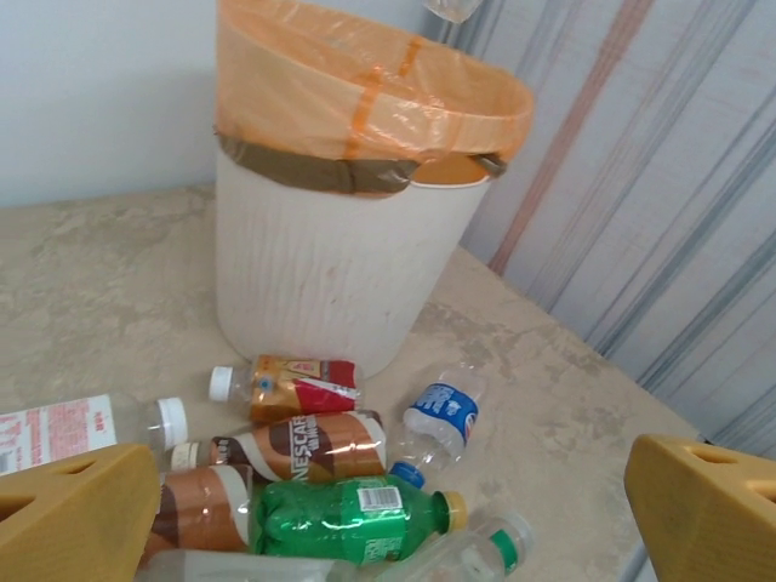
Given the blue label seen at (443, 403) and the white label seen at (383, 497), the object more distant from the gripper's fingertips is the blue label.
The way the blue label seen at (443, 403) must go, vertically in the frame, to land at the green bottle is down.
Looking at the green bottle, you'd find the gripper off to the right in this shot.
